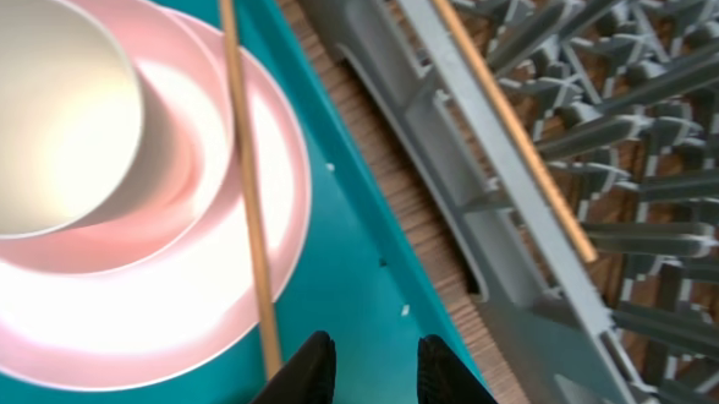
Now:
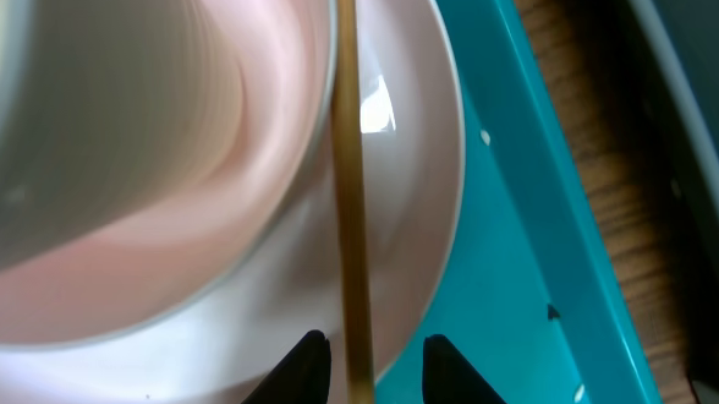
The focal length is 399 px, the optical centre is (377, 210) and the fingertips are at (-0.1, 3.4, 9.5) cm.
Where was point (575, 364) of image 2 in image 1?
[400, 292]
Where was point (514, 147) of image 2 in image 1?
[345, 172]
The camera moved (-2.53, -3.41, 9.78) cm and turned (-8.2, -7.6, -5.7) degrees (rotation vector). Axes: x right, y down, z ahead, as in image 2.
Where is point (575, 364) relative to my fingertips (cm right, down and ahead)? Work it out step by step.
Match in image 1: (400, 292)
Lens distortion: small
With the camera's turn undone = (400, 292) rotated by (8.2, 7.6, 5.7) degrees = (447, 239)
Disparity in x = 447 - 575 = -128 px
Pixels from centre = 447 - 377 = 70 px
Depth = (focal length · move right - pixels from centre · move ahead) / disparity = (399 · (-2.53) - 70 · 9.78) / (-128) = (-1009.47 - 684.6) / (-128) = -1694.07 / (-128) = 13.2 cm
Right of the camera = (x - centre x) · depth / focal length = (575 - 377) · 13.2 / 399 = 6.6 cm
Down from the camera = (y - centre y) · depth / focal length = (364 - 210) · 13.2 / 399 = 5.1 cm
From the fingertips = (right, down, depth) - fingertips = (6.6, 5.1, 13.2) - (-0.1, 3.4, 9.5) = (6.7, 1.7, 3.7) cm
If I closed now, would that point be between the fingertips? no
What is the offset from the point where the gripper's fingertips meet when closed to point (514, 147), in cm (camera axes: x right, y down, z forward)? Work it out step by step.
Match in image 1: (345, 172)
Lens distortion: small
With the camera's turn undone = (345, 172) rotated by (8.2, 7.6, 5.7) degrees = (405, 113)
Disparity in x = 405 - 514 = -109 px
Pixels from centre = 405 - 377 = 28 px
Depth = (focal length · move right - pixels from centre · move ahead) / disparity = (399 · (-2.53) - 28 · 9.78) / (-109) = (-1009.47 - 273.84) / (-109) = -1283.31 / (-109) = 11.8 cm
Right of the camera = (x - centre x) · depth / focal length = (514 - 377) · 11.8 / 399 = 4.1 cm
Down from the camera = (y - centre y) · depth / focal length = (147 - 210) · 11.8 / 399 = -1.9 cm
From the fingertips = (right, down, depth) - fingertips = (4.1, -1.9, 11.8) - (-0.1, 3.4, 9.5) = (4.2, -5.3, 2.3) cm
If I closed now, would that point be between the fingertips? no
